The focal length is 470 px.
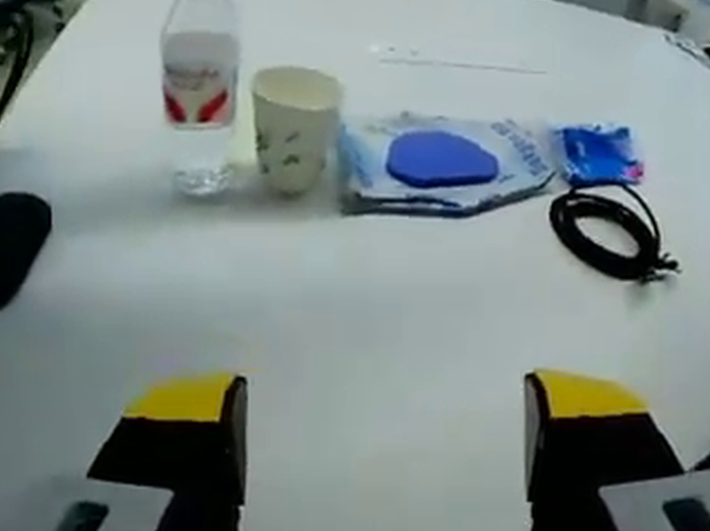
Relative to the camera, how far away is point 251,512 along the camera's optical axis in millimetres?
197

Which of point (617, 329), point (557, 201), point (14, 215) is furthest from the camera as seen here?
point (557, 201)

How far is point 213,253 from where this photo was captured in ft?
0.996

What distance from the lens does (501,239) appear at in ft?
1.174

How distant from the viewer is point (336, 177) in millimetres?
381

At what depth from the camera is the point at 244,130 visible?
1.343 ft

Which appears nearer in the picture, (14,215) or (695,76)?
(14,215)

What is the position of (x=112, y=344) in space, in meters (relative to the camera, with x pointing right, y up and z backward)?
(-0.137, -0.050, -0.242)

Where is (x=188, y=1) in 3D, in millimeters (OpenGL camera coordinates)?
(-105, 155, -242)

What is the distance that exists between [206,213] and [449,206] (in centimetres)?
18.7

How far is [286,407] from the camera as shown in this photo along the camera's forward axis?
23.9 centimetres

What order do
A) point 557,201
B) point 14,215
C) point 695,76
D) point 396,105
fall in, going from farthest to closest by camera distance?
point 695,76
point 396,105
point 557,201
point 14,215

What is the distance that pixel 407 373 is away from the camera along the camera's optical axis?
0.264 m

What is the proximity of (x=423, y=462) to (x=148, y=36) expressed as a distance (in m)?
0.587

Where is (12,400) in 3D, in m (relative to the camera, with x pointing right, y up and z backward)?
(-0.185, -0.084, -0.200)

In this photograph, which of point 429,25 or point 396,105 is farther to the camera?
point 429,25

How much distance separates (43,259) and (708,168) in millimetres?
774

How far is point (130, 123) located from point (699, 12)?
9.755 ft

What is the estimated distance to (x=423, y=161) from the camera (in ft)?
1.300

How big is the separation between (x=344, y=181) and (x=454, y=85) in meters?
0.269

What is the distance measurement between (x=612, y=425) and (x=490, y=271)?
261 mm

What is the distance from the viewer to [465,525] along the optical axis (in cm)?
20.5

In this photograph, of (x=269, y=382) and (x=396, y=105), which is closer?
(x=269, y=382)
